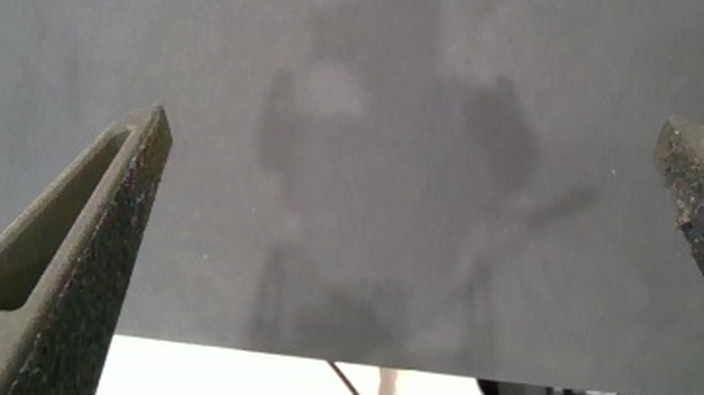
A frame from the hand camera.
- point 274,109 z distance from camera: 31.5 cm
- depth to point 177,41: 30.7 cm
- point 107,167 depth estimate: 10.7 cm
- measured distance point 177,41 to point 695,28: 25.0 cm
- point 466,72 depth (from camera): 30.4 cm
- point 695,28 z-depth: 29.1 cm
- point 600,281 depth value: 33.4 cm
